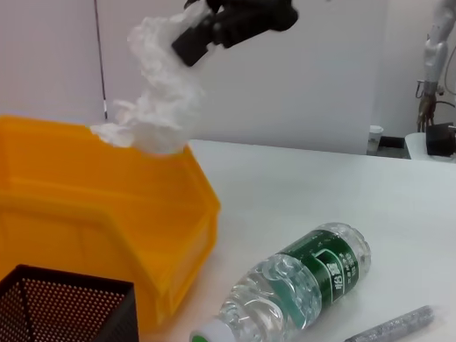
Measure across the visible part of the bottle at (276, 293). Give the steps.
Physical span ≈ 5.8 cm
Edge pixels: (257, 264), (300, 330)
Span in the image = √((300 − 257)² + (330 − 264)²) = 79 px
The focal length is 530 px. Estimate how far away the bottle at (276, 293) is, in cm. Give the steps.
Depth = focal length × physical span ÷ span in the image = 530 × 5.8 ÷ 79 = 38.9 cm
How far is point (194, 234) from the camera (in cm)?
43.4
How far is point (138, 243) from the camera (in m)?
0.511
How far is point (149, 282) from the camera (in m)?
0.365
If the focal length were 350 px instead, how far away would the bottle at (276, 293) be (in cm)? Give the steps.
Depth = focal length × physical span ÷ span in the image = 350 × 5.8 ÷ 79 = 25.7 cm
